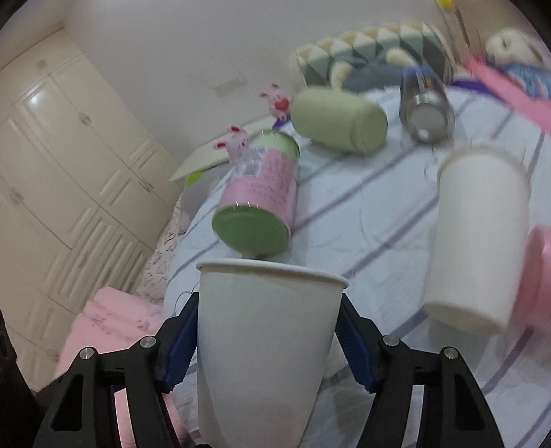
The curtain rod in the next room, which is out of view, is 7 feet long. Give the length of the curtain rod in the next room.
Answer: 7 feet
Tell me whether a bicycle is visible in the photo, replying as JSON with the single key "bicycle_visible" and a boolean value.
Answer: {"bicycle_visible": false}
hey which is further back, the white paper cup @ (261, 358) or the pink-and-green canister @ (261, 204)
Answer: the pink-and-green canister
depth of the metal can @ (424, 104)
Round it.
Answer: approximately 17 cm
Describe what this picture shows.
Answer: Black gripper fingers reach around a tapered white object on a striped bed-like surface, with cans, other containers and soft toys around it and white cabinets in the background.
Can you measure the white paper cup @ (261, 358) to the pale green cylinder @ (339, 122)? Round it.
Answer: approximately 23 cm
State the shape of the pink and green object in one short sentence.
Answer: It is a cylinder.
